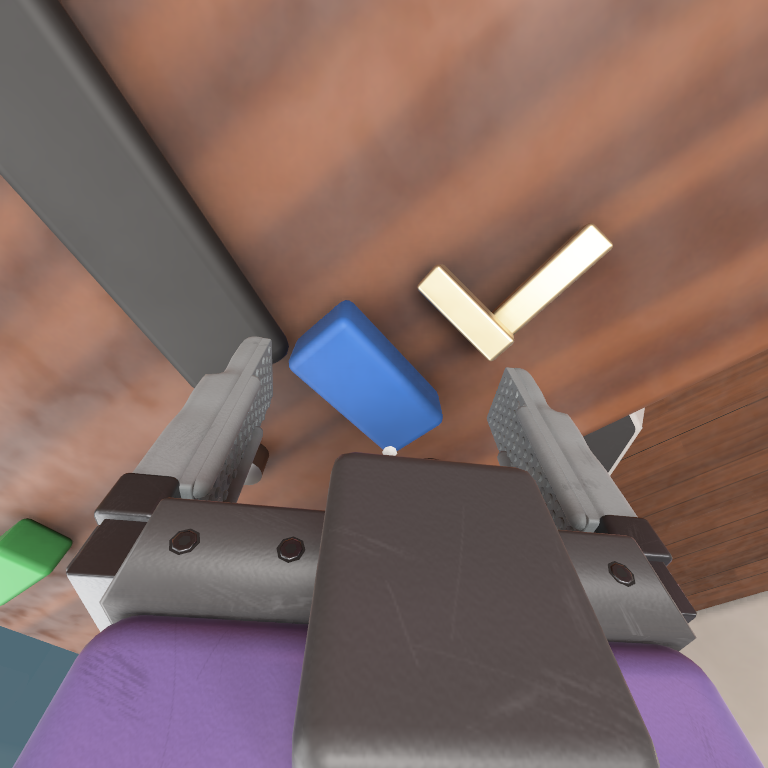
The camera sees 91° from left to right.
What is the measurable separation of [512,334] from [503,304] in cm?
1.5

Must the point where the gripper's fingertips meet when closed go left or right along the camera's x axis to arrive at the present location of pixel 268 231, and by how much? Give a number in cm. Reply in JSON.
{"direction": "left", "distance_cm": 5.4}

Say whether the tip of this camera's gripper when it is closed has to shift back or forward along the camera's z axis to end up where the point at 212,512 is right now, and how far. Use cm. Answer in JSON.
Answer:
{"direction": "back", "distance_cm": 9.0}

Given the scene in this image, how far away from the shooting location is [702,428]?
3.882 ft

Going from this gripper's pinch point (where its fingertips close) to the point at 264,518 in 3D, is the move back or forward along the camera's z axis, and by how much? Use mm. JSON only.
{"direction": "back", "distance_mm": 90}

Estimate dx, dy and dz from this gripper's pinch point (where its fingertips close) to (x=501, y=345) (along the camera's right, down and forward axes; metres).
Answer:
(0.052, -0.016, 0.011)

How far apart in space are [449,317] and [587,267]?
6.3 cm

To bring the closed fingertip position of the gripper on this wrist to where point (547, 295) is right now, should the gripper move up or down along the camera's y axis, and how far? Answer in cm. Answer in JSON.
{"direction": "up", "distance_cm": 3.9}

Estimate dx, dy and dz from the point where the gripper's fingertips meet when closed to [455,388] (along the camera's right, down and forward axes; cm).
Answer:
(4.1, 0.4, 6.3)

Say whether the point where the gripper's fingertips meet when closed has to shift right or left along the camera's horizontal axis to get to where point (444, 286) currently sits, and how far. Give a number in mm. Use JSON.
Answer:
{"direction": "right", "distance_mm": 26}

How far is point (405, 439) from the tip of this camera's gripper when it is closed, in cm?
5.5

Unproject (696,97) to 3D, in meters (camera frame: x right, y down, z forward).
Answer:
(0.123, -0.112, 0.146)

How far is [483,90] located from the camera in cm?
14.5

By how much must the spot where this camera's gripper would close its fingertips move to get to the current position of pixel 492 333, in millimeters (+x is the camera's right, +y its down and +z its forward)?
(48, -22, 10)

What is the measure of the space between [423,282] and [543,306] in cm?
5.7

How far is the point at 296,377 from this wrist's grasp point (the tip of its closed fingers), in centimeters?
7.7

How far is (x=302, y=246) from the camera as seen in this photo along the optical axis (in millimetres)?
176

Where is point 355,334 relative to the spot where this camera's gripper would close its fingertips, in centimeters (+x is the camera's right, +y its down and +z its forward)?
(-1.4, -2.1, 1.1)

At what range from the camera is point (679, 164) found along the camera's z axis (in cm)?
15.9

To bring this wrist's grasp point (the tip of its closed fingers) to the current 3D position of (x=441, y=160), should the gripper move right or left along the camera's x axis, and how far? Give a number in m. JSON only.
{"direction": "right", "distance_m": 0.023}
